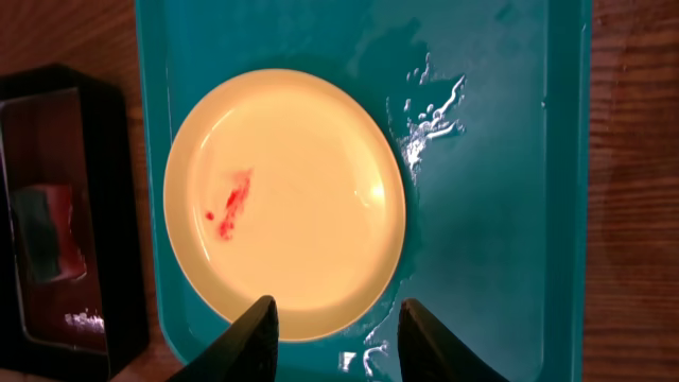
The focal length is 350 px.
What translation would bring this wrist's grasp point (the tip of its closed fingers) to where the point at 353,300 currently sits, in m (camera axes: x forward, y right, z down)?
(0.139, 0.012, 0.041)

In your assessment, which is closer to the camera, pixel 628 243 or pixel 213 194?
pixel 628 243

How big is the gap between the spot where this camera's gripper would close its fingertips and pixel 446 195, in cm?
14.1

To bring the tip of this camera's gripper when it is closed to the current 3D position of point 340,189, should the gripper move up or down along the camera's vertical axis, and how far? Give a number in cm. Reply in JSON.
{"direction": "up", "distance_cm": 3.5}

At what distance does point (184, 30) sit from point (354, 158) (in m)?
0.175

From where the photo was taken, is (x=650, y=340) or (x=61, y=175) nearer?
(x=650, y=340)

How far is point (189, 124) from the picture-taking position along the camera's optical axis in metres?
0.254

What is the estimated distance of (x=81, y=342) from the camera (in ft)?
1.120

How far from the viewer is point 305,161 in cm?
24.3

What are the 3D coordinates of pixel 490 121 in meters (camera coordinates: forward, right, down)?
(0.203, 0.091, -0.040)

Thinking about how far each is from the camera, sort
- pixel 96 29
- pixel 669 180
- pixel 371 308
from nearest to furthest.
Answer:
pixel 669 180, pixel 371 308, pixel 96 29

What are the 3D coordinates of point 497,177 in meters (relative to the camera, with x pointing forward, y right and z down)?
(0.204, 0.096, -0.007)

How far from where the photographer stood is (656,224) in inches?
7.14

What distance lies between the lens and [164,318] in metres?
0.287

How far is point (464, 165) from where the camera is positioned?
21.0cm

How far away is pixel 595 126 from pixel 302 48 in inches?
7.27

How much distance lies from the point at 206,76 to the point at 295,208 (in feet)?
0.413

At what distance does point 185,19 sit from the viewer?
0.269 m

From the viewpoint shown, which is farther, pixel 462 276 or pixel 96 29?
pixel 96 29

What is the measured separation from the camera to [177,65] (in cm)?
27.5

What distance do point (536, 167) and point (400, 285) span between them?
0.110m

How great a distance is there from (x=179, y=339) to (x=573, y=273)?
29.1 cm

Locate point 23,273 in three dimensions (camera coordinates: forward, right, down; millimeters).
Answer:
(363, -333, 89)

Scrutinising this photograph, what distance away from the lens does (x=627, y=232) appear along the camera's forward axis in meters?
0.186

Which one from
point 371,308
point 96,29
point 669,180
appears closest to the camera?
point 669,180

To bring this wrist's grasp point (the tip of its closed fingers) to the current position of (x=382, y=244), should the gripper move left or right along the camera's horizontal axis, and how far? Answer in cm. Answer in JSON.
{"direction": "right", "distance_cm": 3.0}

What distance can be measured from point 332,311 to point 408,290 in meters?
0.056
